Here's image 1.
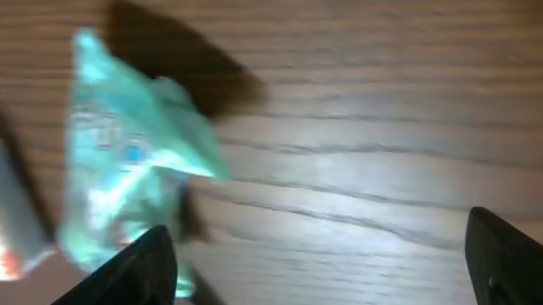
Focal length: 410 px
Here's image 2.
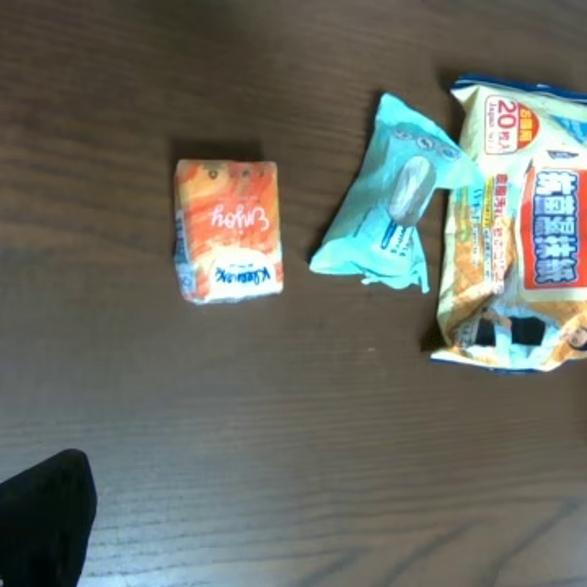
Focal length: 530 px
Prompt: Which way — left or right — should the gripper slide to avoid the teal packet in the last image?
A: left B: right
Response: A

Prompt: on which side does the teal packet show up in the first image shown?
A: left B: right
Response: A

